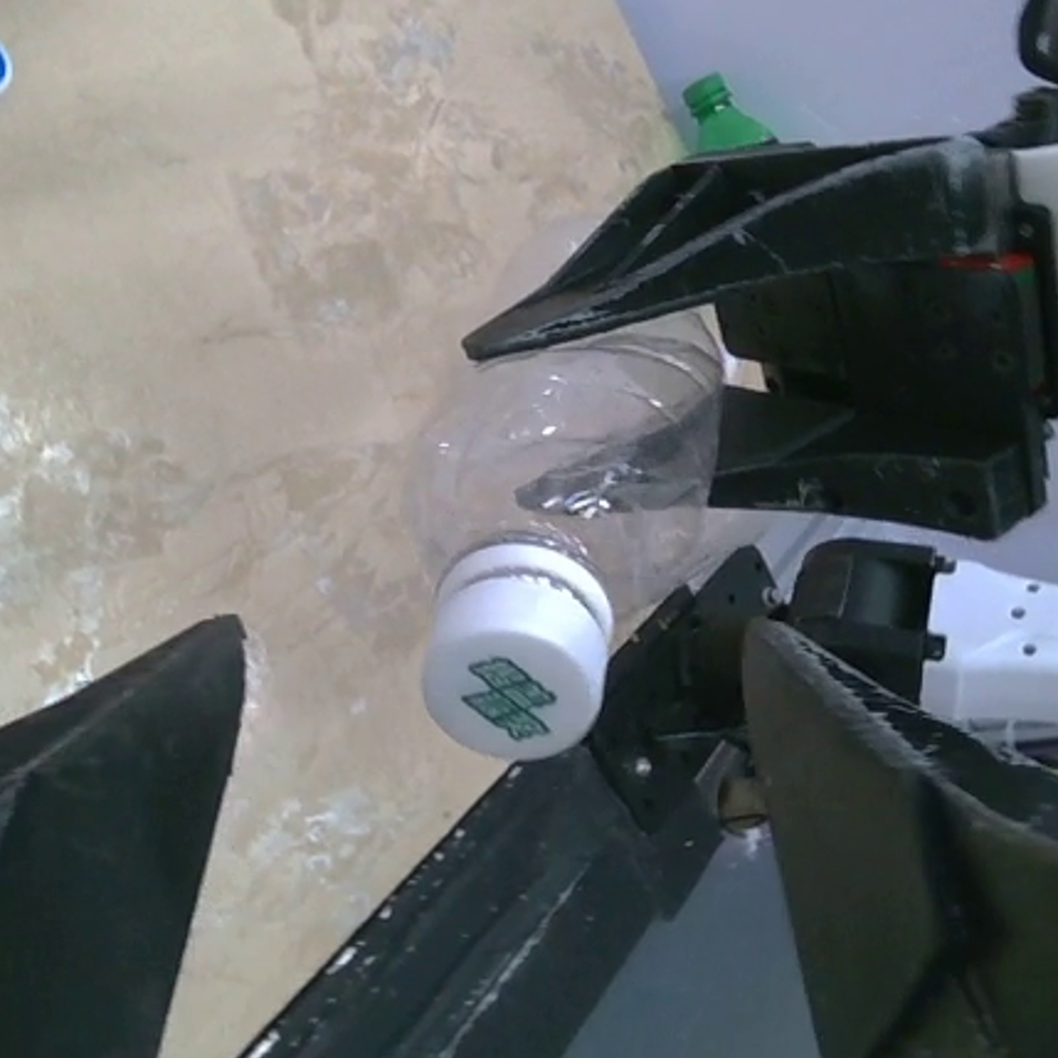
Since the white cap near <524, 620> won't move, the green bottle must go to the left in the image to meet it.
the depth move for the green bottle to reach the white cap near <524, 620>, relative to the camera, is closer
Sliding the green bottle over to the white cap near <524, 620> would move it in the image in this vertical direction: down.
